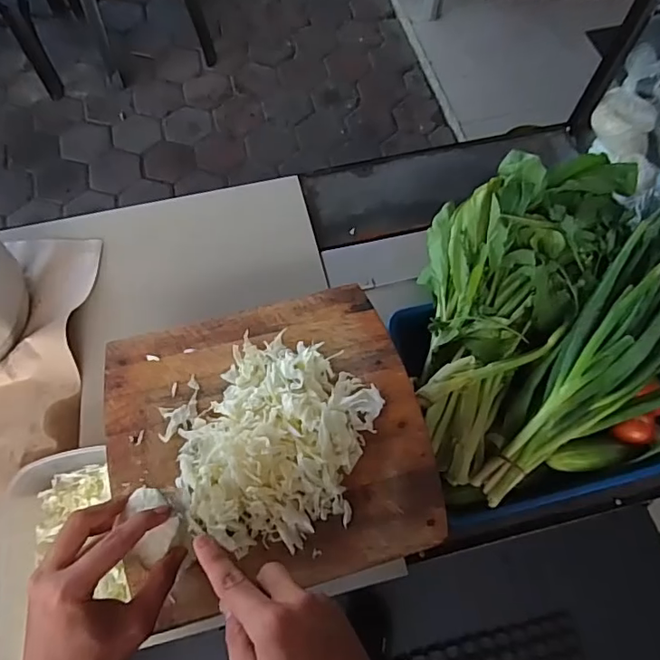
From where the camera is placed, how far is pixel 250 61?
221.4 cm

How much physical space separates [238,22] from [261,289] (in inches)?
82.07

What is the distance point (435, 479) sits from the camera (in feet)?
1.58

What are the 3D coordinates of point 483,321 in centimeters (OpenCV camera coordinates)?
(17.8, -1.0, 59.9)

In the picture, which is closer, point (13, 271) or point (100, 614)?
point (100, 614)

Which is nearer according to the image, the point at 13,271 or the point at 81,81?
the point at 13,271

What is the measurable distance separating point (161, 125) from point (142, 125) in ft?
0.26

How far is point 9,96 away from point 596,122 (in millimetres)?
2284

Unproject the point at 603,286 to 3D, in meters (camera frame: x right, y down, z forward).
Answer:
(0.308, -0.050, 0.581)

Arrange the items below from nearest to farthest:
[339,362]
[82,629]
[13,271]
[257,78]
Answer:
[82,629]
[339,362]
[13,271]
[257,78]

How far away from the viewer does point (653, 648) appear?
45.59 inches

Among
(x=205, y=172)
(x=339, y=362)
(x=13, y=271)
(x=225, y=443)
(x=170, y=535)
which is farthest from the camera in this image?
(x=205, y=172)

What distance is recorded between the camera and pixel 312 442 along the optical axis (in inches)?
18.94

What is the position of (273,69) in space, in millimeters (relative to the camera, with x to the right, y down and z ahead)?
(-246, -1119, 2184)

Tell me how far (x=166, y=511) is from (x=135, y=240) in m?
0.50

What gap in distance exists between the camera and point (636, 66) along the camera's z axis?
0.73 metres

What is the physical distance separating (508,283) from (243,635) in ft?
1.57

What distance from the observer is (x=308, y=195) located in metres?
0.81

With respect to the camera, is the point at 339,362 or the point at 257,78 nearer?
the point at 339,362

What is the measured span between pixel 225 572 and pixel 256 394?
18.3cm

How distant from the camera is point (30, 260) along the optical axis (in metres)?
0.74

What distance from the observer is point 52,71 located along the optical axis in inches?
83.79

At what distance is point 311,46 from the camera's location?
224.8 cm
